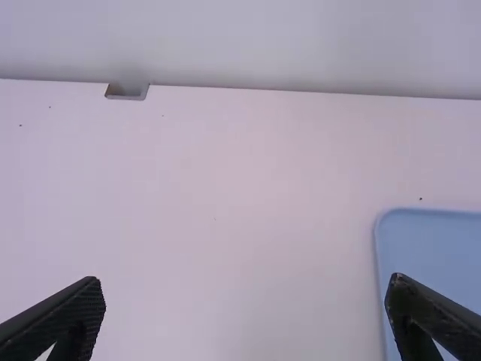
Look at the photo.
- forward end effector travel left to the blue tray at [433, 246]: 194 millimetres
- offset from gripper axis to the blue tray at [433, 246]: right 213 millimetres / down 132 millimetres
